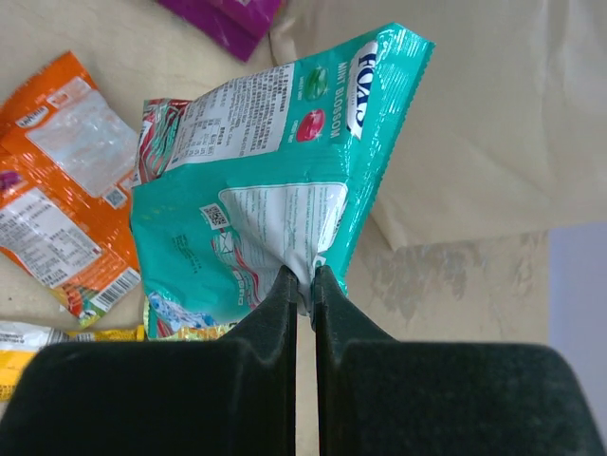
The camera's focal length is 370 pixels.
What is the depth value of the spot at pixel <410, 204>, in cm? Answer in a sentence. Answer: From the lens, the spot at pixel <410, 204> is about 33.3 centimetres away.
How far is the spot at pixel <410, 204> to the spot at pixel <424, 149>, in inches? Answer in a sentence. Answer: A string stretched from the spot at pixel <410, 204> to the spot at pixel <424, 149> would measure 2.7 inches.
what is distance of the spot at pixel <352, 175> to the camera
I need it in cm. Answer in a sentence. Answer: In this image, the depth of the spot at pixel <352, 175> is roughly 13.8 centimetres.
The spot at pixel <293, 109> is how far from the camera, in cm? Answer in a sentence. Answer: Seen from the camera, the spot at pixel <293, 109> lies at a depth of 15.7 centimetres.
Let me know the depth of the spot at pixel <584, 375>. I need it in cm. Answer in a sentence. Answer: The estimated depth of the spot at pixel <584, 375> from the camera is 51.8 centimetres.
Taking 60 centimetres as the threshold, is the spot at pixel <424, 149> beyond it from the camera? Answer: No.
